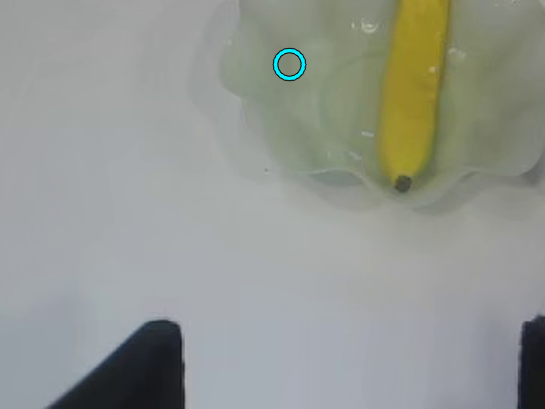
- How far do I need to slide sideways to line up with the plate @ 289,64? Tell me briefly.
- 3.8 cm left, more or less.
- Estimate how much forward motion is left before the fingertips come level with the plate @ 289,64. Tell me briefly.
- About 39.6 cm, forward only.
